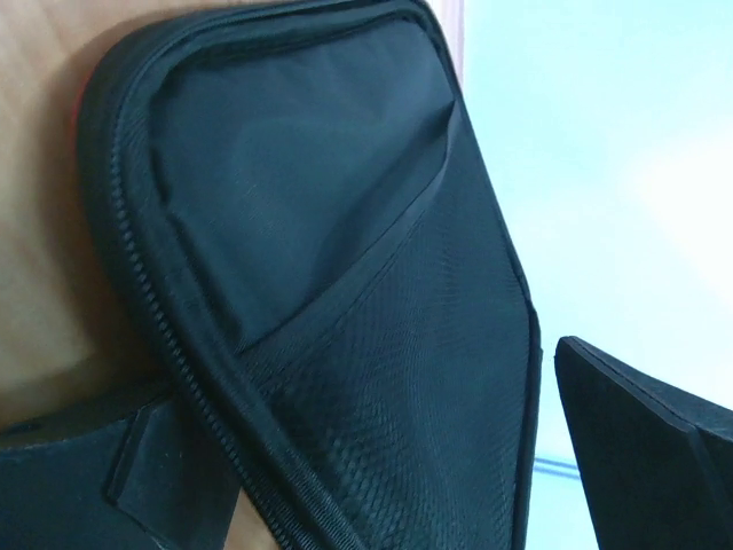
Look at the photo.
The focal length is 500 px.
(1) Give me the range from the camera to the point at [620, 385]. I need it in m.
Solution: 0.10 m
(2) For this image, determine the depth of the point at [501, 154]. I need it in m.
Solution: 0.55 m
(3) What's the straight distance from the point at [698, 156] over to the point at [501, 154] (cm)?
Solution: 20 cm
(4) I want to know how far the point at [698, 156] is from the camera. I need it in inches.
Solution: 19 in
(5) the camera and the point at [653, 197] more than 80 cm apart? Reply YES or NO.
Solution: NO
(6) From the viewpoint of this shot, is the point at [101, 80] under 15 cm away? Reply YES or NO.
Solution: YES
